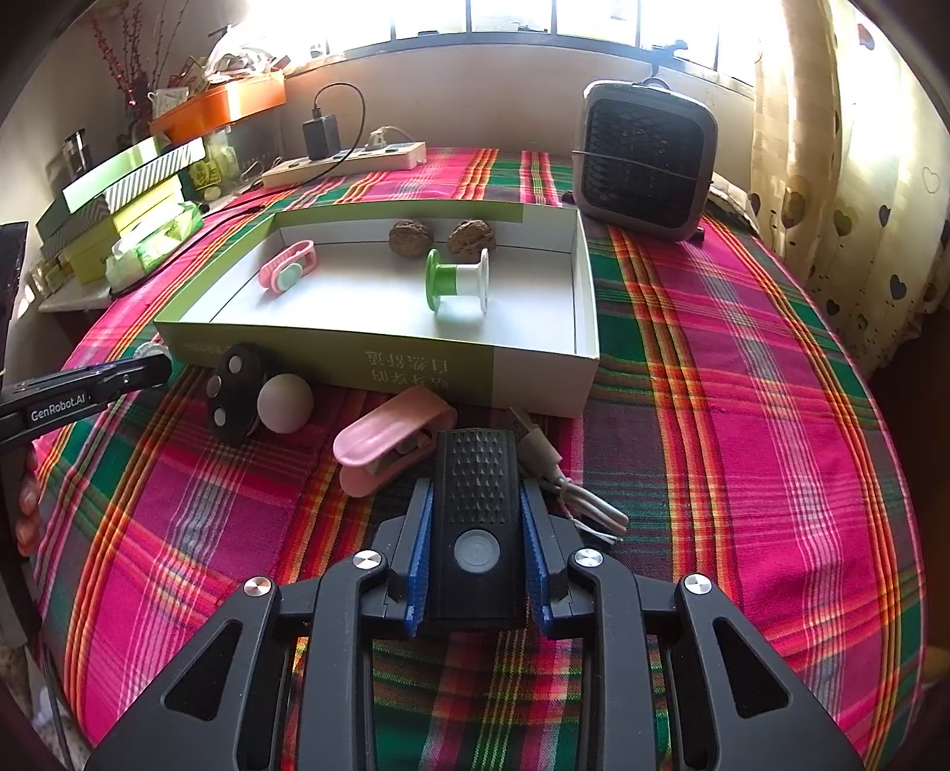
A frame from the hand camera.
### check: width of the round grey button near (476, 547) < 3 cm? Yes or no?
Yes

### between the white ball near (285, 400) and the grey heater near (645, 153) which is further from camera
The grey heater

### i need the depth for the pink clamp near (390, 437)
11.8 cm

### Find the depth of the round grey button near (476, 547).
9.5 cm

